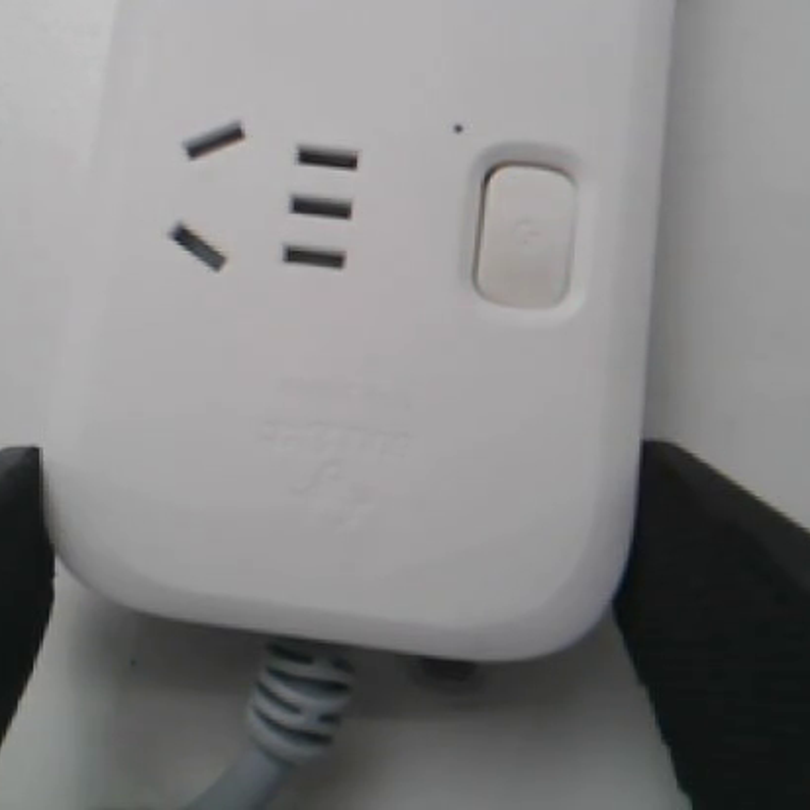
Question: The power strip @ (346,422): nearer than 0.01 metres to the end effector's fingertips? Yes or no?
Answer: No.

